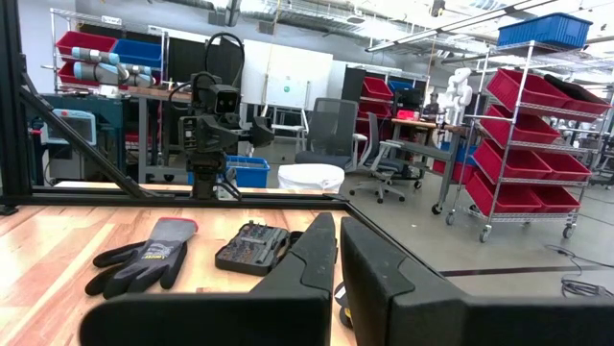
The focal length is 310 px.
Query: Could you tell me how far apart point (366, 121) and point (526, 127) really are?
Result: Around 1.73 metres.
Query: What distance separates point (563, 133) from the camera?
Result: Around 3.15 metres.
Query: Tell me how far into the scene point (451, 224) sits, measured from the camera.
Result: Around 3.22 metres.
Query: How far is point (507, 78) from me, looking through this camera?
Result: Around 2.73 metres.
